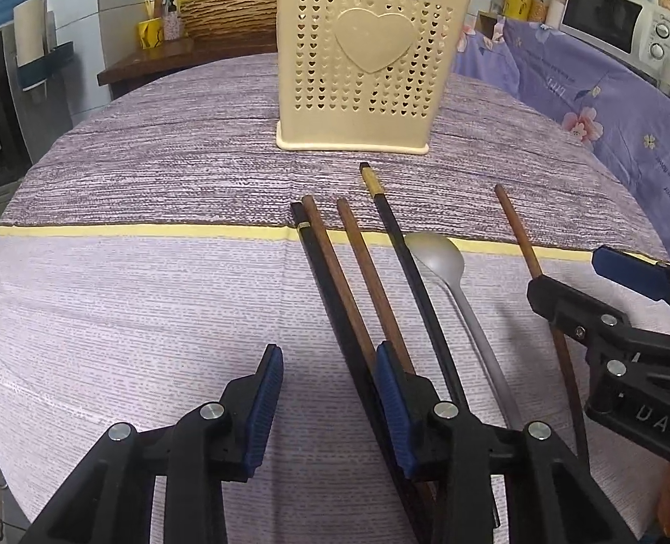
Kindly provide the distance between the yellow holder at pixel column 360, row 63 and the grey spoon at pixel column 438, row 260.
About 5.8 inches
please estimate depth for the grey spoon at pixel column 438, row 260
About 6.8 inches
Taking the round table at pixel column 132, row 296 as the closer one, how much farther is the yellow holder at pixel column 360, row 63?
About 1.9 inches
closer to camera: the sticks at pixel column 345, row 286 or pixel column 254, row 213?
The sticks at pixel column 345, row 286
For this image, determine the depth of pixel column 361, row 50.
About 7.2 inches
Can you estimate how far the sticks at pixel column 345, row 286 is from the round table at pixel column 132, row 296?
About 4.4 inches
